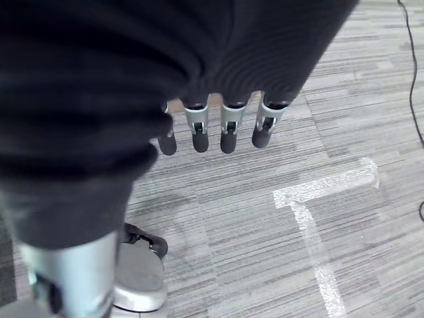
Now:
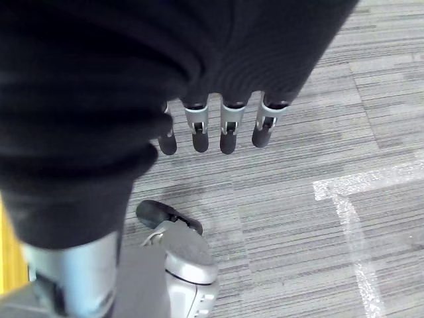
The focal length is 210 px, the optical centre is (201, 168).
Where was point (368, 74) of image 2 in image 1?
[316, 90]
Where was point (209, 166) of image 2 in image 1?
[174, 181]
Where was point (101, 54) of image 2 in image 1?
on the gripper
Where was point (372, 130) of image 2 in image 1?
[322, 141]
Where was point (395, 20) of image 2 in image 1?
[339, 41]
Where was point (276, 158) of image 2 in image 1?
[238, 169]
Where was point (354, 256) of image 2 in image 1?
[314, 259]
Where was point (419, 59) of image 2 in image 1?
[360, 77]
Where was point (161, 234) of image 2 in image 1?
hidden
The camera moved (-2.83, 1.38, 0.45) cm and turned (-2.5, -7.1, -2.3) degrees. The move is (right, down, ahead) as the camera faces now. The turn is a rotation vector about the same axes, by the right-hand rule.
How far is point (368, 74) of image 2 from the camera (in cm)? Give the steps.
Same point in image 1: (316, 90)
Lens distortion: small
Without the rotation = (316, 90) rotated by (2.5, 7.1, 2.3) degrees = (359, 78)
Parallax in x = 359 - 368 = -9 px, too small to triangulate
Depth by eye ≈ 67.6 cm
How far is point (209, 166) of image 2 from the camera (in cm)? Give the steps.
Same point in image 1: (174, 181)
Lens distortion: small
Without the rotation = (174, 181) rotated by (2.5, 7.1, 2.3) degrees = (200, 171)
Parallax in x = 200 - 209 = -9 px, too small to triangulate
Depth by eye ≈ 60.8 cm
